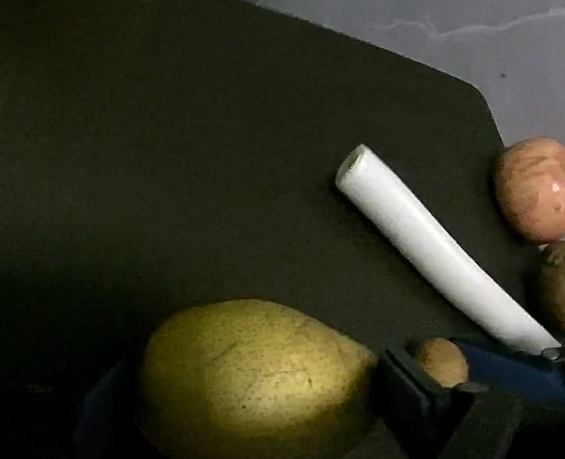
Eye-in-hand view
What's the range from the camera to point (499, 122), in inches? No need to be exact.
17 in

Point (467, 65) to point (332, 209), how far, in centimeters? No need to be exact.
27 cm

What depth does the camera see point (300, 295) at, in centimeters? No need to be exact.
23 cm

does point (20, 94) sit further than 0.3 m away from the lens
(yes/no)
no

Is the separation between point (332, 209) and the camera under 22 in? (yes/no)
yes

